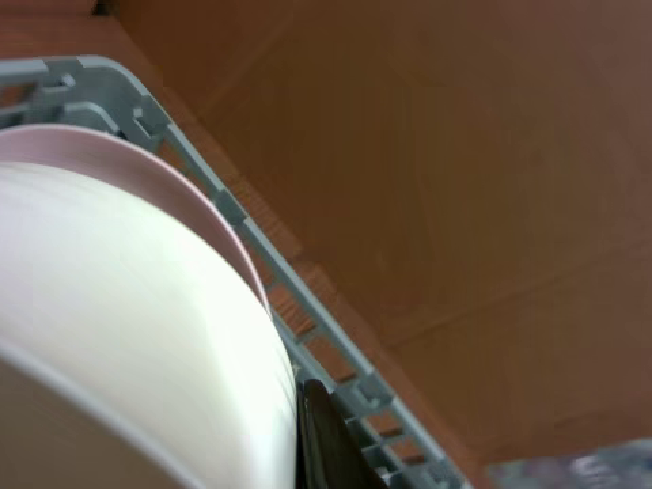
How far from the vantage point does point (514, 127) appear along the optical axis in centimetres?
39.9

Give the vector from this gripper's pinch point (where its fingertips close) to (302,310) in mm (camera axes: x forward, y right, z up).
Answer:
(260, -12, -19)

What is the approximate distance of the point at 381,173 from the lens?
1.464 ft

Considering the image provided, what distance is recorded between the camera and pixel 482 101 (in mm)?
397

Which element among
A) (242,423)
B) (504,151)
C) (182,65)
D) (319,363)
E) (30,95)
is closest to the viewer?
(242,423)

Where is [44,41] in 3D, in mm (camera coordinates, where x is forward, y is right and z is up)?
(396, -269, 194)

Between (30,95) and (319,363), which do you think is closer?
(30,95)

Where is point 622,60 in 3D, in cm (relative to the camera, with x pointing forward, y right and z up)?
(36.1, 23.1, 14.4)

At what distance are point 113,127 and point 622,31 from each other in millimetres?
402

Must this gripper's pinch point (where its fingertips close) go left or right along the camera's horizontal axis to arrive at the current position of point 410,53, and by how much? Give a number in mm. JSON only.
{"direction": "right", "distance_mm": 83}

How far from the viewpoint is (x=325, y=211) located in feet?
1.572

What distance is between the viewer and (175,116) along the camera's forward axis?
0.455 meters

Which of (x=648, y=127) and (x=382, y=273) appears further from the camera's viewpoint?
(x=382, y=273)

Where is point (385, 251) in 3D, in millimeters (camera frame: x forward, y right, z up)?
(481, 62, -8)

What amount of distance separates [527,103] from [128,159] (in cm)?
35.0

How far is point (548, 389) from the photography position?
1.634 feet

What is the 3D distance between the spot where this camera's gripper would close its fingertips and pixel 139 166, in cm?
10.3

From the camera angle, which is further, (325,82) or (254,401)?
(325,82)

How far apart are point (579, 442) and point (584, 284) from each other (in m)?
0.203

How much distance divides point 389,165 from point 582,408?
337mm

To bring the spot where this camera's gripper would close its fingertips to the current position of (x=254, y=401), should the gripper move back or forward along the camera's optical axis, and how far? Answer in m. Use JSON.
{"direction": "back", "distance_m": 0.029}

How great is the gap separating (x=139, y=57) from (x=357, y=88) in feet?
0.802

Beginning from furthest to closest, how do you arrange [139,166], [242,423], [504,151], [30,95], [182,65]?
1. [182,65]
2. [504,151]
3. [30,95]
4. [139,166]
5. [242,423]

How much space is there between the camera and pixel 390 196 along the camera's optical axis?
1.486 ft

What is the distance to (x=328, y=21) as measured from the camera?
15.80 inches

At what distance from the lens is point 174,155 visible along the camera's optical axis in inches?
13.37

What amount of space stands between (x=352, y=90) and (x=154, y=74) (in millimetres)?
219
